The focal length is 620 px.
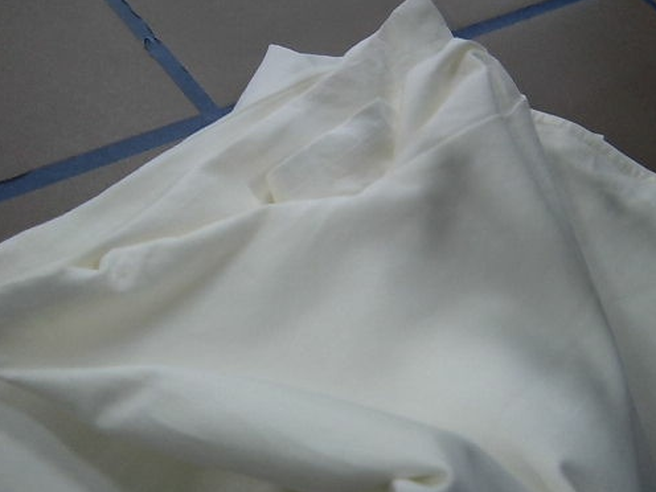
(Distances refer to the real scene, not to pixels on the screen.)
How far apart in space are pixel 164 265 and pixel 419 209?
0.106m

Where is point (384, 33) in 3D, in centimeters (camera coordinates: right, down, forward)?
(3.0, -11.4, 33.6)

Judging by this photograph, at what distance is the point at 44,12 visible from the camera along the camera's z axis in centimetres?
31.6

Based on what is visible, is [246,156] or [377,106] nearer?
[246,156]

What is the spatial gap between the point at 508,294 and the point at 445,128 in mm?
81

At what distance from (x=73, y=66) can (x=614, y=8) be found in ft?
1.298

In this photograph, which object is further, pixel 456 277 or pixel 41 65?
pixel 41 65

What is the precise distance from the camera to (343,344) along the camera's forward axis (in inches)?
8.97

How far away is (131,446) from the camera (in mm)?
198

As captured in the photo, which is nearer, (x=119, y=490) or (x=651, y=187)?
(x=119, y=490)

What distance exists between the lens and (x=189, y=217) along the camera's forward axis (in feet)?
0.821

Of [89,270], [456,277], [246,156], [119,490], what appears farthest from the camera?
[246,156]

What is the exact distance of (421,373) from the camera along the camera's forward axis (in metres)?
0.225

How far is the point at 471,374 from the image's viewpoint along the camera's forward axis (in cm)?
22.4

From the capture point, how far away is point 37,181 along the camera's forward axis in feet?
0.846

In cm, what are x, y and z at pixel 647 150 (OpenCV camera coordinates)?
(20.0, -6.0, 38.1)

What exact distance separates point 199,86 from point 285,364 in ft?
0.525

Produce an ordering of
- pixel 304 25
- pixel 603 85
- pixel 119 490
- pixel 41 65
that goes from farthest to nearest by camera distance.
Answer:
pixel 603 85, pixel 304 25, pixel 41 65, pixel 119 490

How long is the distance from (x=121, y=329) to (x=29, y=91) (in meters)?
0.133

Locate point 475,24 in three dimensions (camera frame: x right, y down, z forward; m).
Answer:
(0.098, -0.146, 0.411)

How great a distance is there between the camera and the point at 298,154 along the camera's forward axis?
0.915 feet

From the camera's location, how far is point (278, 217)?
0.821 feet
